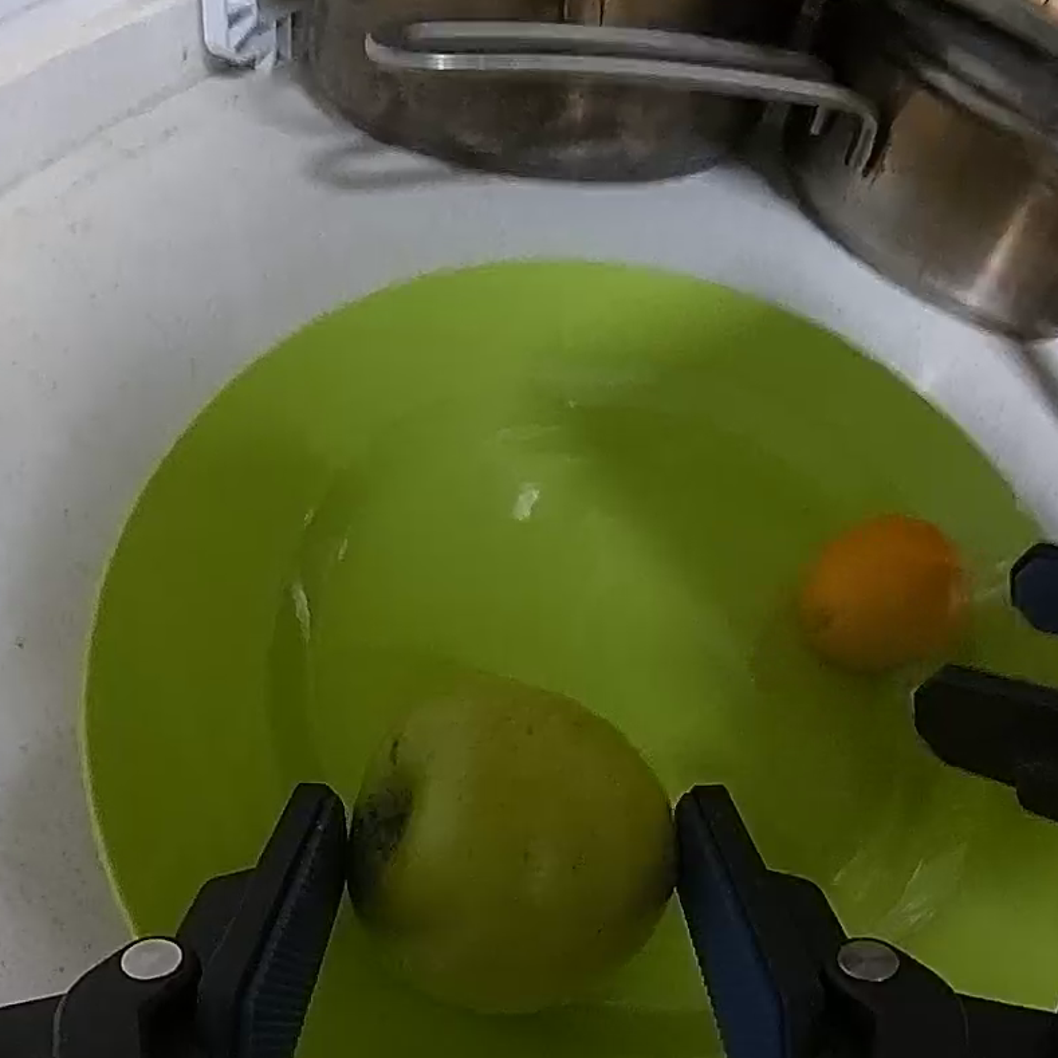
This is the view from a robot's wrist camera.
How wide do my fingers need to spread to hold the green apple at (520, 852)? Tell me briefly.
=> Just about 4.4 cm.
Could you figure out which of the green plate at (199, 624) and the green apple at (520, 852) is farther away? Tell me briefly.
=> It's the green plate.
The green plate at (199, 624) from the green apple at (520, 852), distance? Tell me briefly.
=> That's roughly 8.3 cm.
